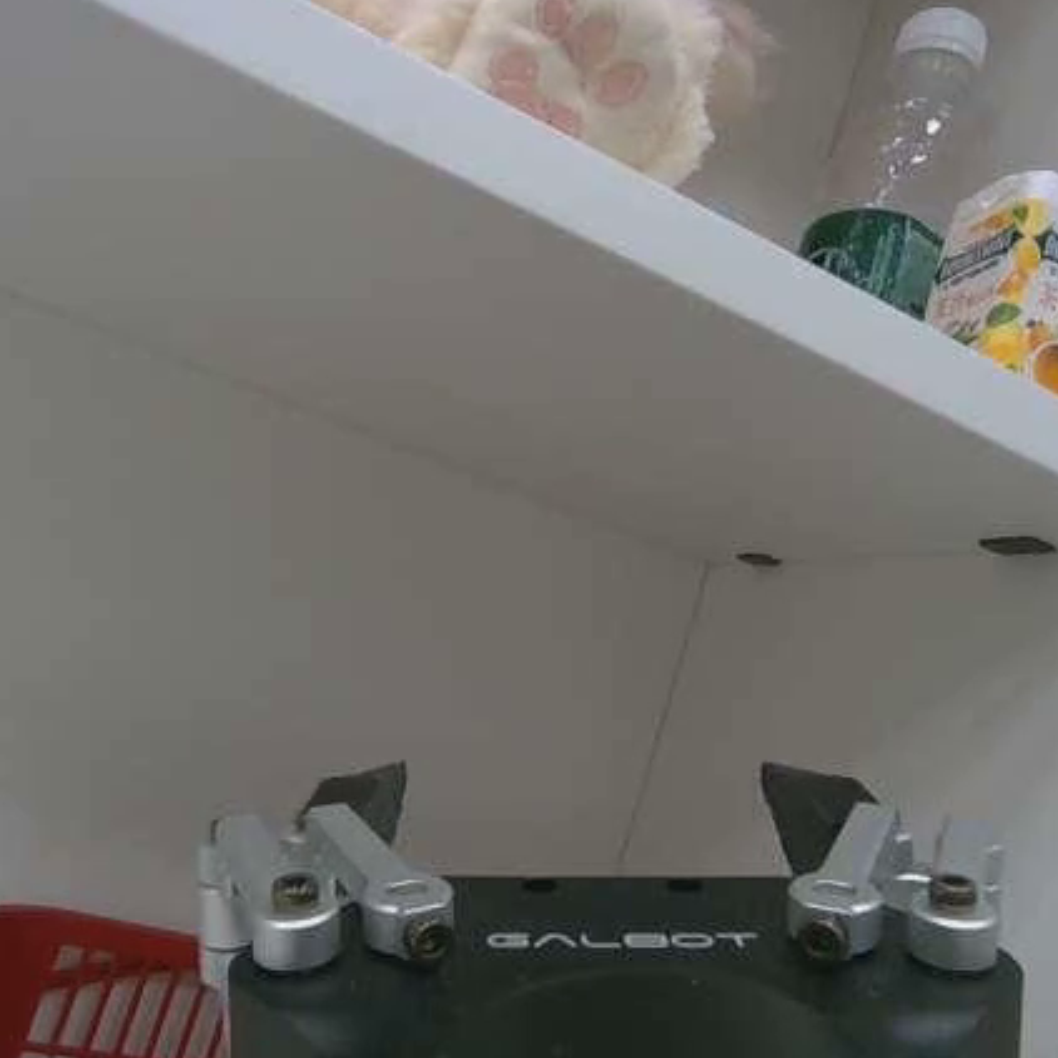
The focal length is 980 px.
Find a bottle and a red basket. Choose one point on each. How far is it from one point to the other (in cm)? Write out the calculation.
Bottle: at (878, 231), depth ~ 32.6 cm
Red basket: at (81, 991), depth ~ 35.6 cm
Difference in the image plane ~ 38.8 cm
Depth difference = 35.6 - 32.6 = 3.0 cm
Straight-line distance = sqrt(difference in the image plane**2 + depth difference**2) = sqrt(38.8**2 + 3.0**2) = 38.9 cm
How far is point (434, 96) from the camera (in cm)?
17.6
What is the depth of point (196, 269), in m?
0.272
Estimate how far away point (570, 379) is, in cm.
26.7
